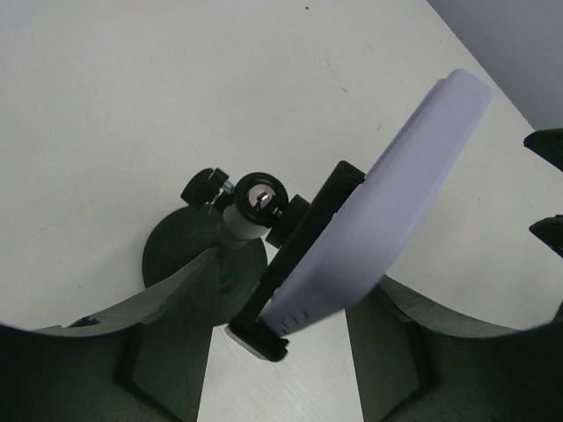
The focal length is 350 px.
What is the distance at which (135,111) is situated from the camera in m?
0.345

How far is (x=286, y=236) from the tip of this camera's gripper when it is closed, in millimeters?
12

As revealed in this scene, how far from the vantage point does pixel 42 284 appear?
0.895 feet

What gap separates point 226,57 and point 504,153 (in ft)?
1.409

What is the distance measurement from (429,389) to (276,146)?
345mm

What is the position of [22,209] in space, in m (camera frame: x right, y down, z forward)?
(-0.217, -0.006, 0.284)

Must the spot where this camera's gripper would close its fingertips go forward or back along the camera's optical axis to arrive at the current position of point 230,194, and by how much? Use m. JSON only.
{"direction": "forward", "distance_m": 0.023}

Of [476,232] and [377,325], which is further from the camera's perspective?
[476,232]

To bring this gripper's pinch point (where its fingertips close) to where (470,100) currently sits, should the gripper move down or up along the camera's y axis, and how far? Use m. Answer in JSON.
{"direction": "up", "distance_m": 0.045}

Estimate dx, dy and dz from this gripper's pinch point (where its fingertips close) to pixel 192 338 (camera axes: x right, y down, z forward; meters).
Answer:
(-0.026, 0.020, -0.044)

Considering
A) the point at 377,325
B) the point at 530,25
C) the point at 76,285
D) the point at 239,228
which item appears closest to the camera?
the point at 377,325

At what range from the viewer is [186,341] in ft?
0.327

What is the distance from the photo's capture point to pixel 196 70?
383 mm

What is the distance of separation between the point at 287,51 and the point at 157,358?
43.5 centimetres

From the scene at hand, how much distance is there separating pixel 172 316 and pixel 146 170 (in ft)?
0.892

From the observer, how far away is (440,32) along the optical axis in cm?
56.4

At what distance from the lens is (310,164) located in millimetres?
394

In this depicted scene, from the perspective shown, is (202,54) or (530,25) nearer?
(202,54)

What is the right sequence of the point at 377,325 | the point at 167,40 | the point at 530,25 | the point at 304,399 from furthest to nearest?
the point at 530,25 > the point at 167,40 > the point at 304,399 > the point at 377,325

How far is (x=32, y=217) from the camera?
28.5cm

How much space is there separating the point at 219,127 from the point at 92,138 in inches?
4.83

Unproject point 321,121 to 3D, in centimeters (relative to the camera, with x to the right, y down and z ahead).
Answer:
(4.7, -11.5, 42.0)

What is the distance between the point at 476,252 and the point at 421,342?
0.436m

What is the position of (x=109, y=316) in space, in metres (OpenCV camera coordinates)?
(-0.040, 0.023, 0.078)

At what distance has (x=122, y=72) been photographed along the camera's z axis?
0.352 meters

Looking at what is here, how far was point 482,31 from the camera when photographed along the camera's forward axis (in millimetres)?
600
